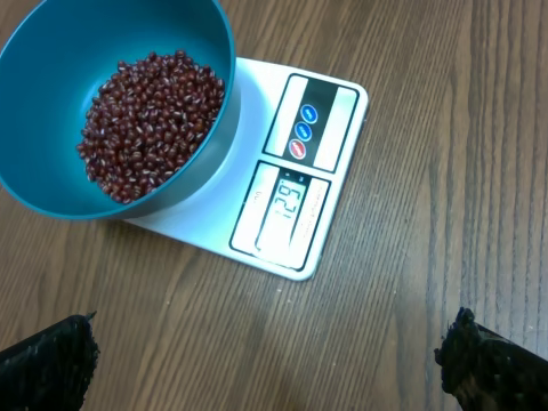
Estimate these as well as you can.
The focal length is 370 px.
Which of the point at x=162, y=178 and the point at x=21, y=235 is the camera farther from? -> The point at x=21, y=235 is the more distant one.
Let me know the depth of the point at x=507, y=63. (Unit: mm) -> I'd say 272 mm.
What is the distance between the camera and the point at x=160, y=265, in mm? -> Depth: 293 mm.
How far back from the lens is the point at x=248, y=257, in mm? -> About 259 mm from the camera.
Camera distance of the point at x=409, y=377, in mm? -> It's 237 mm away.
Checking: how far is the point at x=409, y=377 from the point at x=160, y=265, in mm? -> Roughly 196 mm.
